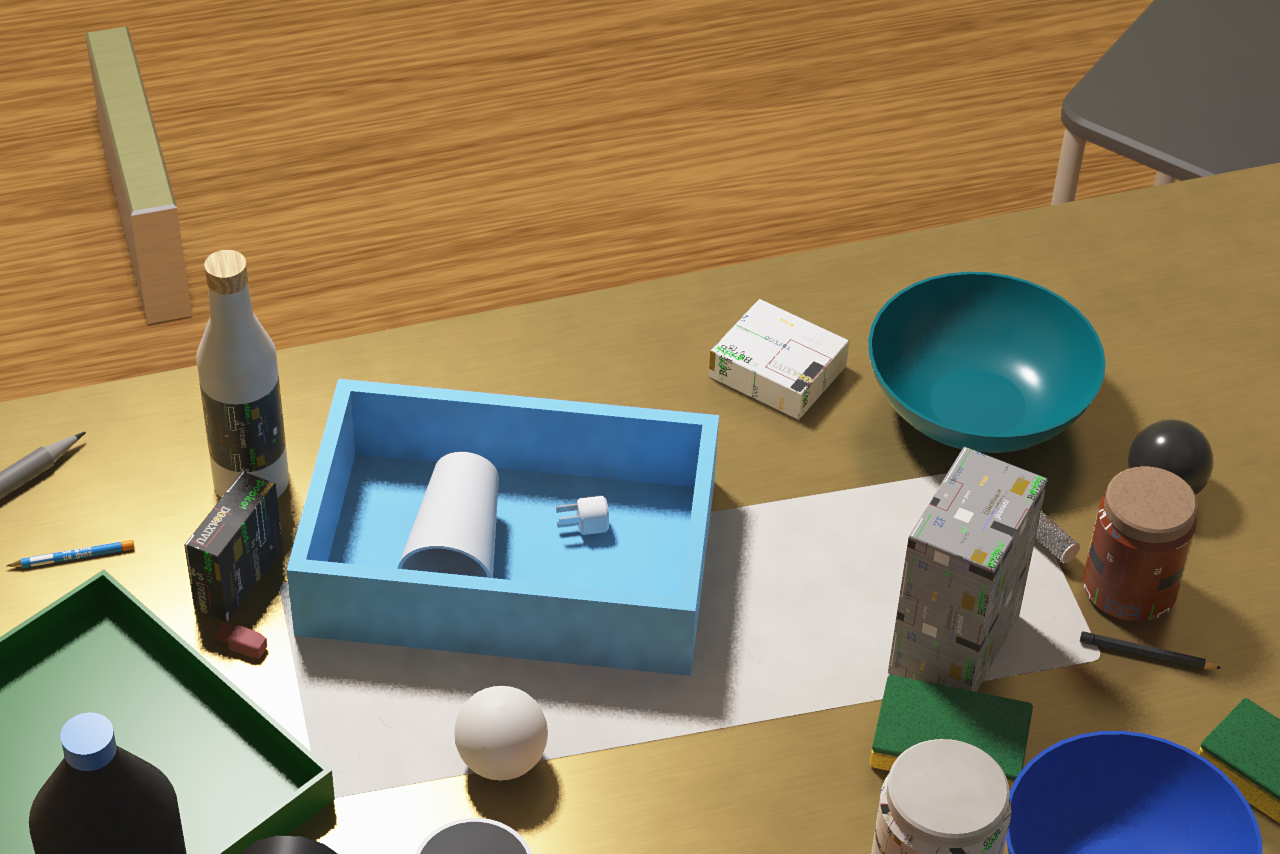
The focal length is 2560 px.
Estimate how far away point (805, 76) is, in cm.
391.0
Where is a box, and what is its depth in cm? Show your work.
Pixel: (778, 359)
Opposite edges: (727, 333), (830, 383)
Size in the image = √((830 − 727)² + (383 − 333)²) = 114 px
True size ≈ 9.4 cm
Distance = focal length × true size ÷ size in the image = 2560 × 9.4 ÷ 114 = 211.1 cm
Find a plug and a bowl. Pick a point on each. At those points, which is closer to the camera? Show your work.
Plug: at (242, 640), depth ≈ 190.5 cm
Bowl: at (985, 360), depth ≈ 214.6 cm
Compare the depths: 190.5 < 214.6
Answer: plug
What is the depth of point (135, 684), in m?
1.89
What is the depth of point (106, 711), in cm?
187.0
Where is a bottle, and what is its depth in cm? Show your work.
Pixel: (239, 382)
Opposite edges: (199, 379), (277, 370)
Size in the image = √((277 − 199)² + (379 − 370)²) = 79 px
True size ≈ 5.8 cm
Distance = focal length × true size ÷ size in the image = 2560 × 5.8 ÷ 79 = 187.9 cm
